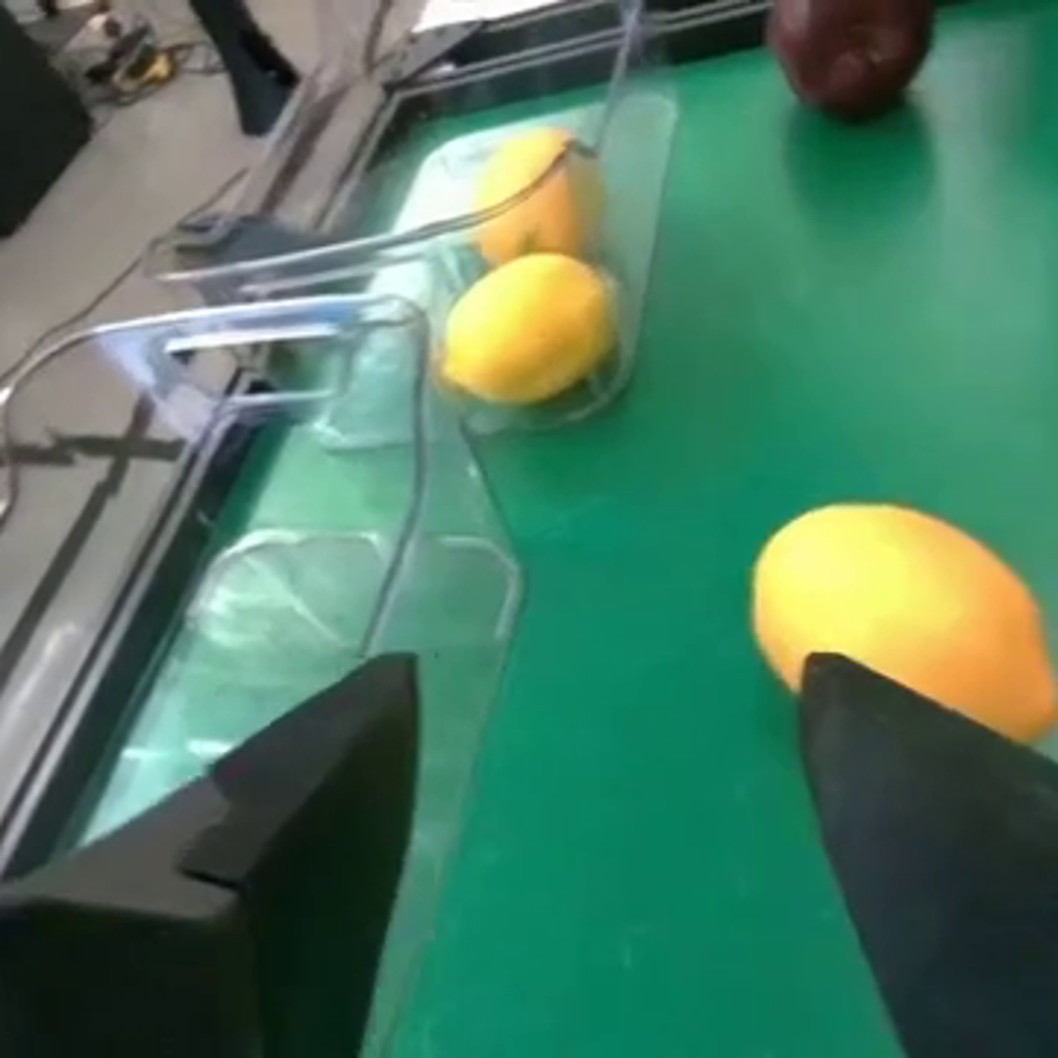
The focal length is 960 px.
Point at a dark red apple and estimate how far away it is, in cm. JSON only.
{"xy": [844, 83], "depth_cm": 39.9}
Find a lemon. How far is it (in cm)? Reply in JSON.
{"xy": [533, 318], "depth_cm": 35.8}
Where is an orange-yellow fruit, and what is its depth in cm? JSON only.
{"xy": [551, 221], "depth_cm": 39.1}
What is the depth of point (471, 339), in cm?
35.9
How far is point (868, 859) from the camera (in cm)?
9.0
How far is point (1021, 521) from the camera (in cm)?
27.9
